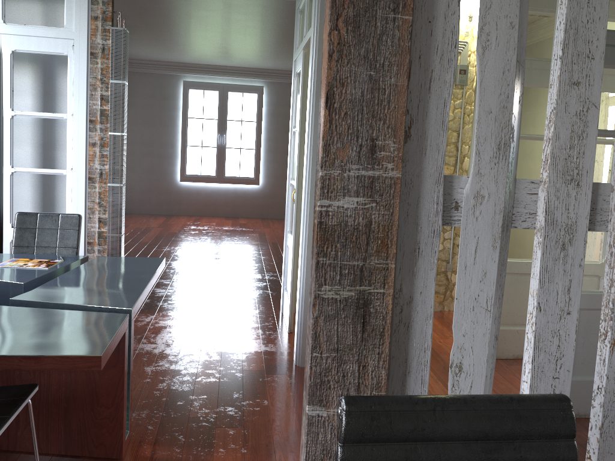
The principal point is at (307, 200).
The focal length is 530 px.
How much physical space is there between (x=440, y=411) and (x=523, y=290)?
3.26 metres

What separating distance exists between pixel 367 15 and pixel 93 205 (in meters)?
3.58

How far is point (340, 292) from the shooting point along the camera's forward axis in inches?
45.6

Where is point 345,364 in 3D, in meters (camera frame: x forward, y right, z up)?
(1.17, 0.08, -0.36)

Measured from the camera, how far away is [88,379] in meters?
2.37

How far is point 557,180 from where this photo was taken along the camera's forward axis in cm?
124

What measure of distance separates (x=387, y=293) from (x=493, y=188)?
13.7 inches

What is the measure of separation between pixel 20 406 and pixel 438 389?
7.71ft

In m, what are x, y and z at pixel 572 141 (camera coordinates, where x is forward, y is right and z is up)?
(1.24, 0.62, 0.14)

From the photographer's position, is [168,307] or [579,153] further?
[168,307]

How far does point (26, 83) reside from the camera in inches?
172

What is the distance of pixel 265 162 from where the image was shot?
1085 cm

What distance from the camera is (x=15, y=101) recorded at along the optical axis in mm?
4362

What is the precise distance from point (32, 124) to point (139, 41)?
442 centimetres

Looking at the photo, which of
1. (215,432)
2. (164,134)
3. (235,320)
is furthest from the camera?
(164,134)

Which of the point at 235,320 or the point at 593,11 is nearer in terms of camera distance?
the point at 593,11

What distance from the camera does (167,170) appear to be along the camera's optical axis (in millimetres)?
10620

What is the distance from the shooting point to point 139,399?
297cm

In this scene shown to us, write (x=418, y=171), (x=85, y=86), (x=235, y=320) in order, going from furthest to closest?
(x=235, y=320) > (x=85, y=86) > (x=418, y=171)

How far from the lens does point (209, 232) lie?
28.9ft

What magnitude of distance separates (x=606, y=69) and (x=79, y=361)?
148 inches

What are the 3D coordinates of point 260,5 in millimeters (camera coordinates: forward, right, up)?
(5849, -519, 2153)

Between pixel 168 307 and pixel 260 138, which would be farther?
pixel 260 138
